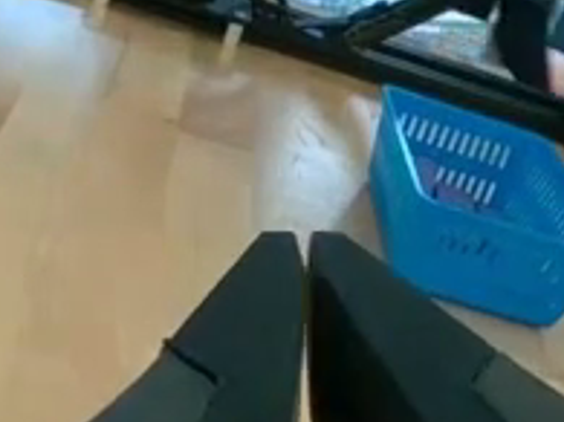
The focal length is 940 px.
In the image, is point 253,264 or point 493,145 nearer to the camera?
point 253,264

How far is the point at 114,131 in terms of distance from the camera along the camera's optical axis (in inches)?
21.46

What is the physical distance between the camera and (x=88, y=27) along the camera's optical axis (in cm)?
67.5

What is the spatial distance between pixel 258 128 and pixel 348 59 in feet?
0.612

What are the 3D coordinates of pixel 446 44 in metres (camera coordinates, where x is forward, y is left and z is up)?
(0.874, -0.152, 0.156)

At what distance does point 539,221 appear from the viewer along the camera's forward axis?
57.2cm

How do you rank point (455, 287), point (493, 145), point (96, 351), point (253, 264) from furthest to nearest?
point (493, 145)
point (455, 287)
point (96, 351)
point (253, 264)

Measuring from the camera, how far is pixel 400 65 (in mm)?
795

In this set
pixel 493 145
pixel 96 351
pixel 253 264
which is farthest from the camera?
pixel 493 145

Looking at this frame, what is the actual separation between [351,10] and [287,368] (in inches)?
31.84

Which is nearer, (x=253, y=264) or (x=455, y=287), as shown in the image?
(x=253, y=264)

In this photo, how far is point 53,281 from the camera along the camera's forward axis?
0.401 meters

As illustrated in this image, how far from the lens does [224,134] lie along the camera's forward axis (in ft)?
1.960

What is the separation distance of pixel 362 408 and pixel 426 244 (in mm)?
418

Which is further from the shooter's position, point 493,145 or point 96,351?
point 493,145

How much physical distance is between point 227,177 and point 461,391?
0.478m

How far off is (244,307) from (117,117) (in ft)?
1.614

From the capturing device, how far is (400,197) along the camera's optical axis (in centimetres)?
51.7

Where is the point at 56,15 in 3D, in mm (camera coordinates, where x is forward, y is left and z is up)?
(670, 167, 144)

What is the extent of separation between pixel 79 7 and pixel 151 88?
134mm

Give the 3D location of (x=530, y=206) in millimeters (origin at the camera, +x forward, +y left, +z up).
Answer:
(588, -151, 4)

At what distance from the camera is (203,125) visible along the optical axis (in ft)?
1.968

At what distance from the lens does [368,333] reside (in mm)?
80
